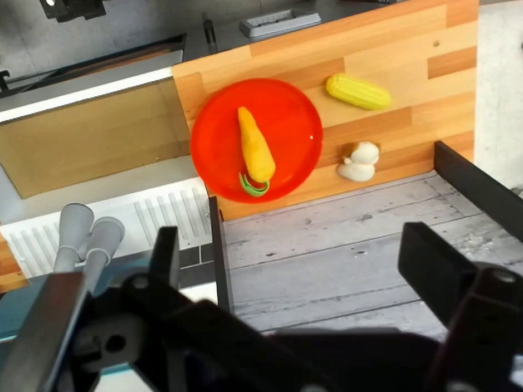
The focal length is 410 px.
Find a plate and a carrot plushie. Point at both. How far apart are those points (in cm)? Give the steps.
Plate: at (294, 132), depth ≈ 56.7 cm
Carrot plushie: at (255, 146), depth ≈ 54.0 cm
Offset across the image ≈ 6.0 cm
Depth offset = 56.7 - 54.0 = 2.7 cm
Total distance = sqrt(offset across the image^2 + depth offset^2) = sqrt(6.0^2 + 2.7^2) = 6.6 cm
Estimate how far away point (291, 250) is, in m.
0.552
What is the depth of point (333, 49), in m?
0.537
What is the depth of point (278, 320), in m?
0.454
